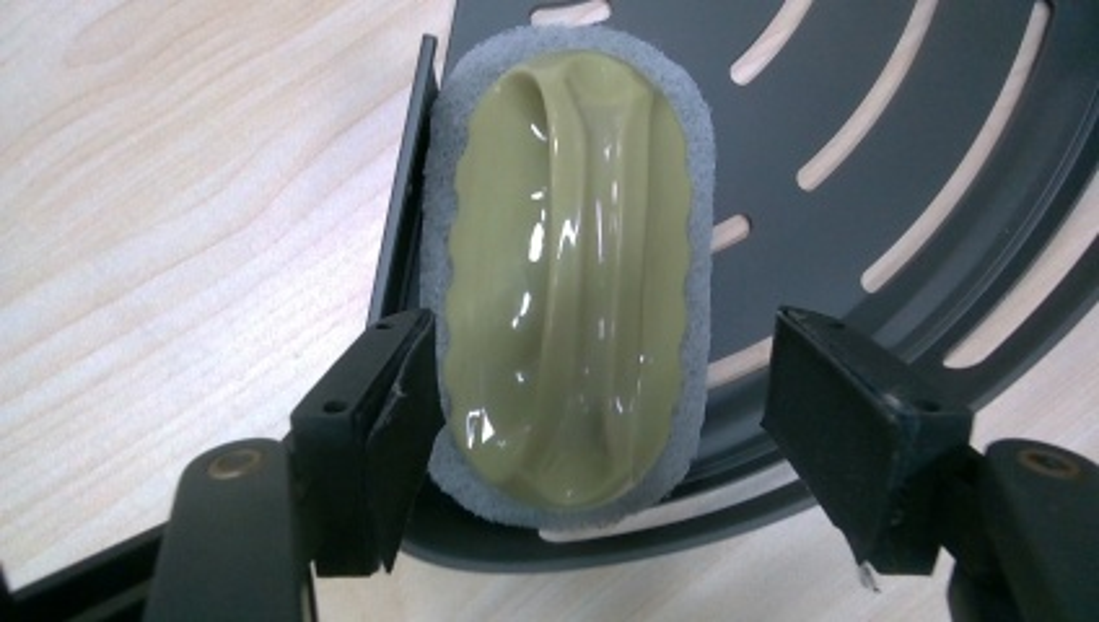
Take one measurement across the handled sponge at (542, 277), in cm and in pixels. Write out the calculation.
Actual size: about 7.8 cm
Endpoints: (420, 274), (707, 283)
Size in pixels = sqrt((707 - 420)^2 + (283 - 274)^2) = 287 px
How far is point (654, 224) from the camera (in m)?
0.141
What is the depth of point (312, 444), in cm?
6.8
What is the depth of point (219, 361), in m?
0.164
